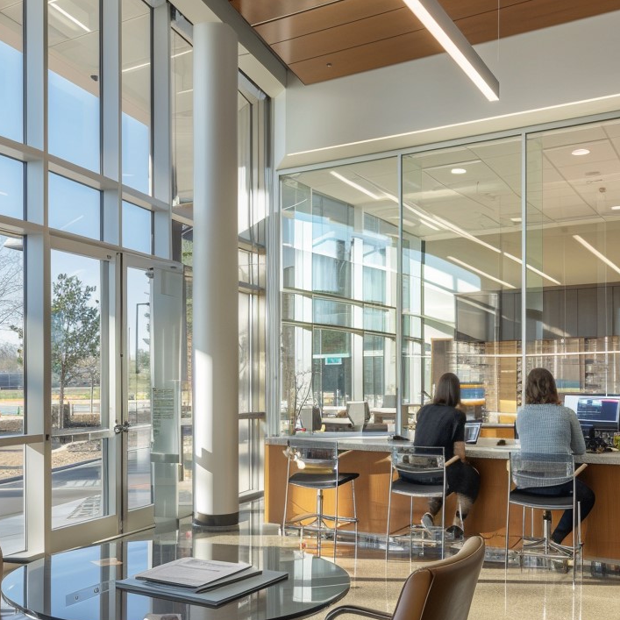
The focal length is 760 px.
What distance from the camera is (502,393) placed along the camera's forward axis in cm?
779

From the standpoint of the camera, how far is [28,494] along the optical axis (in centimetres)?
560

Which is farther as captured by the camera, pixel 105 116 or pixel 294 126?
pixel 294 126

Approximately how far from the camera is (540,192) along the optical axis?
302 inches

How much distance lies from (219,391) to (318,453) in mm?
1327

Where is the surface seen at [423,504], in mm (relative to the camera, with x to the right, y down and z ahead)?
(935, 1614, 6296)

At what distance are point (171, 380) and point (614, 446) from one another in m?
3.83

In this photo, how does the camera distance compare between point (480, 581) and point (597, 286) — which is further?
point (597, 286)

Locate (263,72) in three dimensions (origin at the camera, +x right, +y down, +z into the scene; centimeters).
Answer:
(-50, -256, 821)

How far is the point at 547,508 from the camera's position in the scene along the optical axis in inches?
206

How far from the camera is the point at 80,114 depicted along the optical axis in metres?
6.31

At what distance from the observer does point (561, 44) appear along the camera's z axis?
718 centimetres

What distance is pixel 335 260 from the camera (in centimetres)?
869

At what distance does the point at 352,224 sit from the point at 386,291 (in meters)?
0.89

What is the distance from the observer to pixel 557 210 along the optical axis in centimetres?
758

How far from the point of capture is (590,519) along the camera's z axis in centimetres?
562

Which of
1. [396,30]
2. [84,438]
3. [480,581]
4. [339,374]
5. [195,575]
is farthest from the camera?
[339,374]

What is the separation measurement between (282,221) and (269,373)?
5.94 feet

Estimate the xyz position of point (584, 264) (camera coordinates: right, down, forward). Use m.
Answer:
(2.64, -0.44, 7.41)

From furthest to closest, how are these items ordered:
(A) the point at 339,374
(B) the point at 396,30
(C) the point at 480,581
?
(A) the point at 339,374, (B) the point at 396,30, (C) the point at 480,581

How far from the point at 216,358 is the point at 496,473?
2663mm

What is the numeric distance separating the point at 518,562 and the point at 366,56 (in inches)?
201
